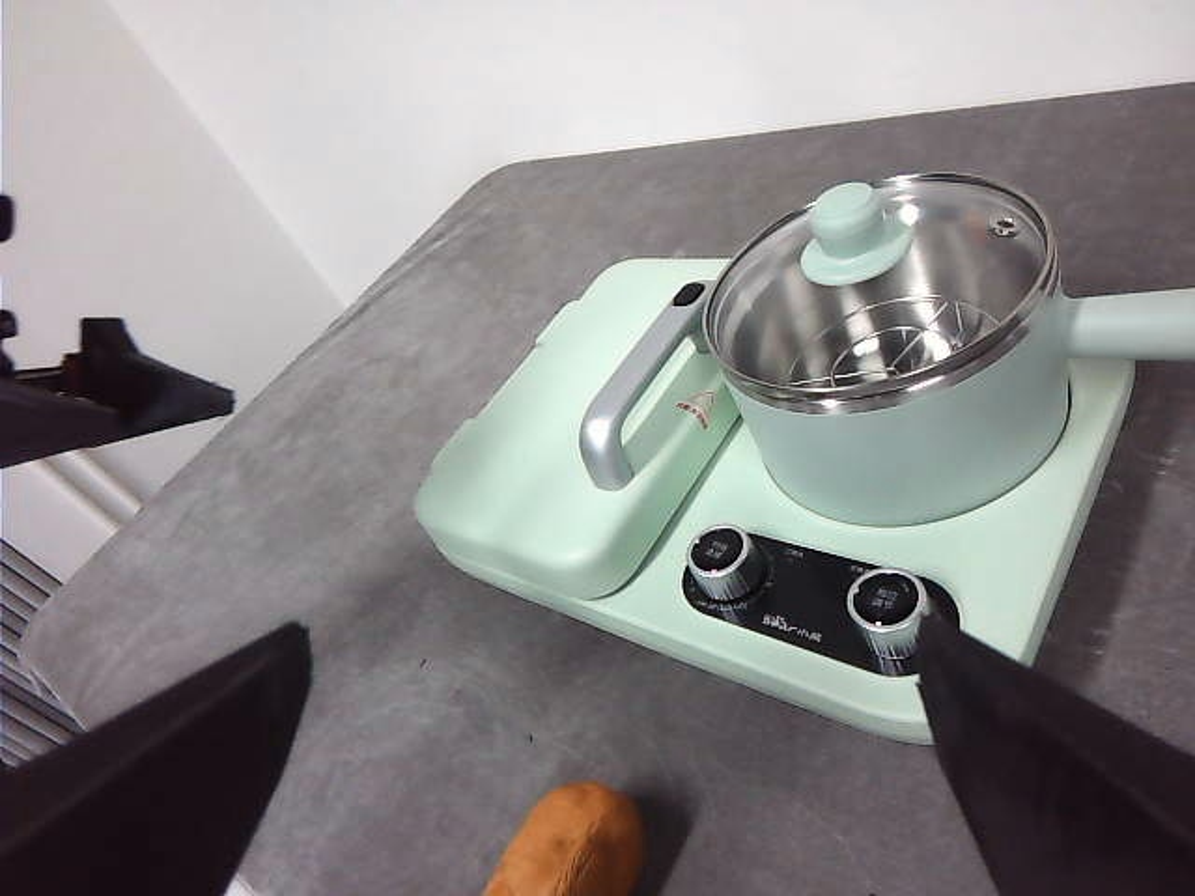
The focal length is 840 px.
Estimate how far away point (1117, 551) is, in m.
0.405
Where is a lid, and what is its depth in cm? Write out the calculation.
Position in the image: (882, 294)
Edge pixels: (842, 186), (918, 391)
Size in pixels = sqrt((918 - 842)^2 + (391 - 186)^2) = 219 px
Physical size ≈ 9.7 cm
Distance from the camera = focal length * physical size / size in pixels = 840 * 9.7 / 219 = 37.2 cm
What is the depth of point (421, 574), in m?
0.613
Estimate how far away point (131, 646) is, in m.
0.700
